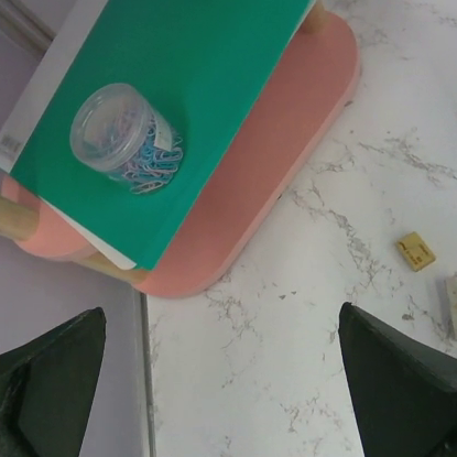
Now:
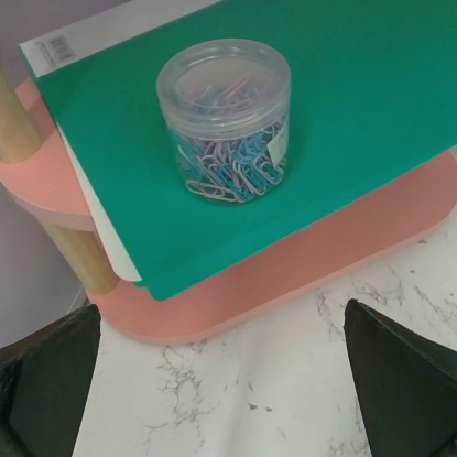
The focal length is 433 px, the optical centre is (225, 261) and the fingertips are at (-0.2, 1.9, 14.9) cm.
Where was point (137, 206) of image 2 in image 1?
[111, 221]
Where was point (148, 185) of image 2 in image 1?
[111, 204]
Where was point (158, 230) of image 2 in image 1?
[130, 229]
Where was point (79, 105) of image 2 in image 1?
[44, 175]
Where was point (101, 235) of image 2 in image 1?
[101, 250]
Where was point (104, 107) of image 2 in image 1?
[58, 168]
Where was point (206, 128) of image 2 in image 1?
[116, 158]
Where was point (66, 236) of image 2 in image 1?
[94, 260]
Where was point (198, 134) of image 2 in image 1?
[114, 166]
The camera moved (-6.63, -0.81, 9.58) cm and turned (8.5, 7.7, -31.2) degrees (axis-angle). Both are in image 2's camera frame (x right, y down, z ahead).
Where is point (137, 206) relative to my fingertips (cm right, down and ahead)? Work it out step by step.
Match in image 1: (111, 221)
Lens distortion: small
With the camera's turn undone = (111, 221) rotated by (-8.5, -7.7, 31.2) degrees = (73, 211)
Shift in x = 73 − 137 = -64 px
Pixels from centre = 73 − 225 = -152 px
Depth = (focal length × move right − pixels from centre × move ahead) / shift = (433 × (-6.63) − (-152) × 9.58) / (-64) = (-2870.79 − (-1456.16)) / (-64) = -1414.63 / (-64) = 22.1 cm
Right of the camera = (x − centre x) × depth / focal length = (137 − 225) × 22.1 / 433 = -4.5 cm
Down from the camera = (y − centre y) × depth / focal length = (206 − 261) × 22.1 / 433 = -2.8 cm
From the fingertips = (right, down, depth) − fingertips = (-4.5, -2.8, 22.1) − (-0.2, 1.9, 14.9) = (-4.3, -4.7, 7.2) cm
Between the fingers? no
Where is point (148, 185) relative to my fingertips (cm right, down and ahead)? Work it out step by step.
Match in image 1: (111, 204)
Lens distortion: small
With the camera's turn undone = (111, 204) rotated by (-8.5, -7.7, 31.2) degrees = (82, 197)
Shift in x = 82 − 148 = -66 px
Pixels from centre = 82 − 225 = -143 px
Depth = (focal length × move right − pixels from centre × move ahead) / shift = (433 × (-6.63) − (-143) × 9.58) / (-66) = (-2870.79 − (-1369.94)) / (-66) = -1500.85 / (-66) = 22.7 cm
Right of the camera = (x − centre x) × depth / focal length = (148 − 225) × 22.7 / 433 = -4.0 cm
Down from the camera = (y − centre y) × depth / focal length = (185 − 261) × 22.7 / 433 = -4.0 cm
From the fingertips = (right, down, depth) − fingertips = (-4.0, -4.0, 22.7) − (-0.2, 1.9, 14.9) = (-3.8, -5.9, 7.8) cm
Between the fingers? no
